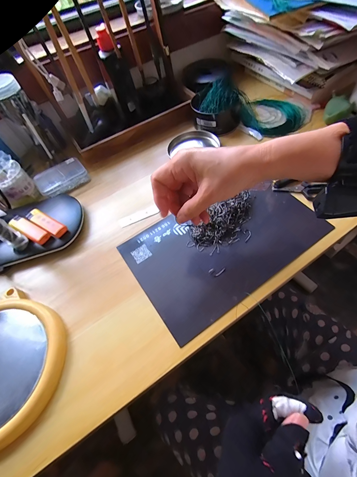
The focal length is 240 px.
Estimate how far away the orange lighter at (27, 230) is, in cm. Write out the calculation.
Opposite edges: (11, 219), (47, 241)
True size: about 7.1 cm
Size in pixels = sqrt((47 - 11)^2 + (241 - 219)^2) = 42 px
Distance = focal length * true size / size in pixels = 240 * 7.1 / 42 = 40.6 cm
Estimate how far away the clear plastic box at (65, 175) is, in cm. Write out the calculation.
Opposite edges: (38, 190), (84, 167)
True size: about 10.6 cm
Size in pixels = sqrt((84 - 38)^2 + (190 - 167)^2) = 51 px
Distance = focal length * true size / size in pixels = 240 * 10.6 / 51 = 49.9 cm
